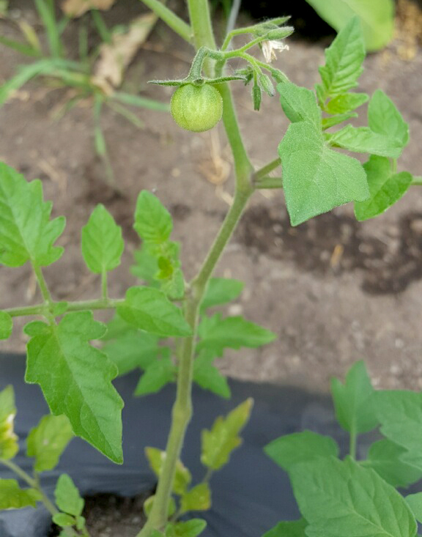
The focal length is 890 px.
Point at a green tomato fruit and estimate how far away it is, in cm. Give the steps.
Location: (196, 107)
Edge pixels: (170, 105), (222, 109)
Apparent span = √((222 - 170)² + (109 - 105)²) = 52 px
Actual span ≈ 1.5 cm
Distance = focal length · actual span / apparent span = 890 · 1.5 / 52 = 25.7 cm
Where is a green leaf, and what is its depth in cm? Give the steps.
Location: (78, 379)
Edge pixels: (44, 323), (119, 462)
Apparent span = √((119 - 44)² + (462 - 323)²) = 158 px
Actual span ≈ 5.2 cm
Distance = focal length · actual span / apparent span = 890 · 5.2 / 158 = 29.3 cm
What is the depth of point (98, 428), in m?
0.283
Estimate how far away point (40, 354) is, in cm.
29.8
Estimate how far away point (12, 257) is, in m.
0.320
